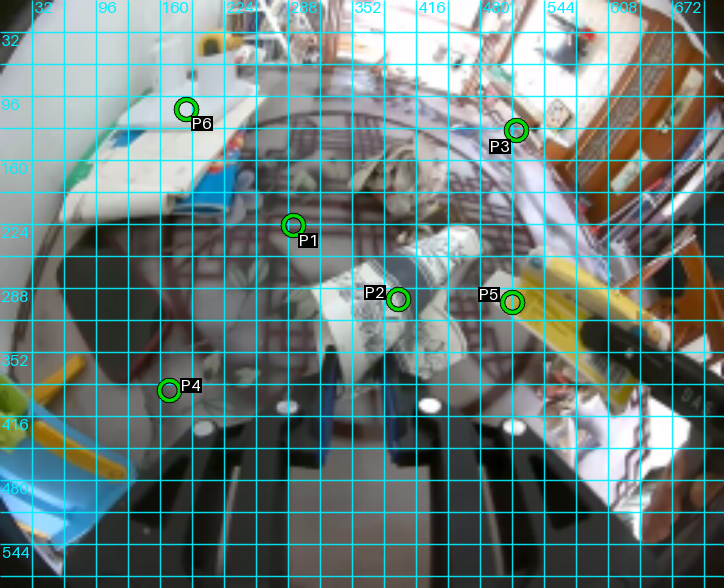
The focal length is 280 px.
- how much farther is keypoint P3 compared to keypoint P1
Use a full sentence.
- Taking keypoint P1 as the reference, keypoint P3 is farther away by 28.2 cm.
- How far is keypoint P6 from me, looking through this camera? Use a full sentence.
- The distance from the camera to keypoint P6 is 26.3 cm.
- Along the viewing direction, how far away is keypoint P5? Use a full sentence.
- The camera depth at keypoint P5 is 16.4 cm.
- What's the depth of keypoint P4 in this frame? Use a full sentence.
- Relative to the camera, keypoint P4 sits at a depth of 15.8 cm.
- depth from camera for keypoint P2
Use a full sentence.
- The camera sees keypoint P2 at a depth of 10.6 cm.
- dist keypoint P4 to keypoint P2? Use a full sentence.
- Going straight from keypoint P4 to keypoint P2 covers 17.8 cm.
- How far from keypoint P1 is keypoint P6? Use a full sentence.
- The direct distance between keypoint P6 and keypoint P1 works out to 24.8 cm.
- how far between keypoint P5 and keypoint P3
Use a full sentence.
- Keypoint P5 and keypoint P3 are 60.8 cm apart.
